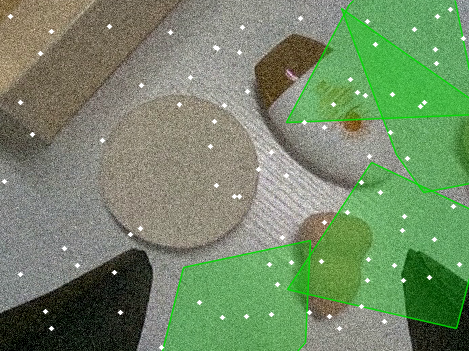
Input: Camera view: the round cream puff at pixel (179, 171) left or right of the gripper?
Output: The round cream puff at pixel (179, 171)? left.
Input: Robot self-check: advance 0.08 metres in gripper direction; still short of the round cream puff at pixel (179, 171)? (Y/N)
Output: Y
